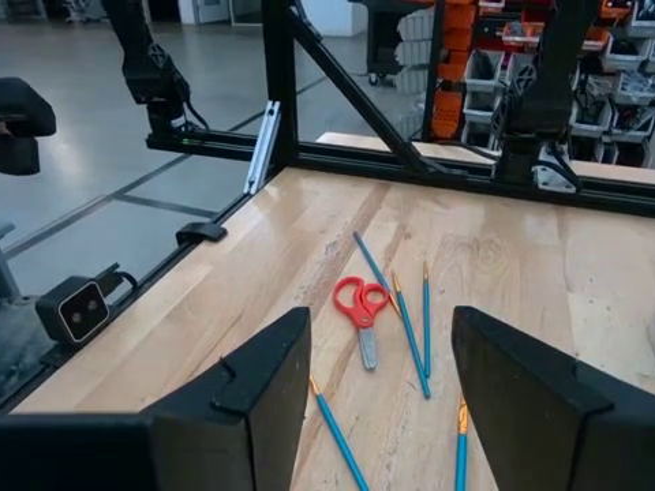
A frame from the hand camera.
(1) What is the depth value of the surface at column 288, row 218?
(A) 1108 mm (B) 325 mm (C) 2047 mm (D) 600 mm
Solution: (D)
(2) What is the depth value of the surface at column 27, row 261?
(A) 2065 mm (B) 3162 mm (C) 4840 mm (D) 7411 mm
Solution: (A)
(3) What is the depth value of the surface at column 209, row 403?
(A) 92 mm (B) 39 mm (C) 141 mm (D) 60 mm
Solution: (D)
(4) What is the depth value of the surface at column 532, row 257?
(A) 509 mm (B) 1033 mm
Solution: (A)
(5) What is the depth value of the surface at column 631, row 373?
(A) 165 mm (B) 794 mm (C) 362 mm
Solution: (C)
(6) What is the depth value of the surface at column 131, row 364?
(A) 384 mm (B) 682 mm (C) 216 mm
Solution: (A)
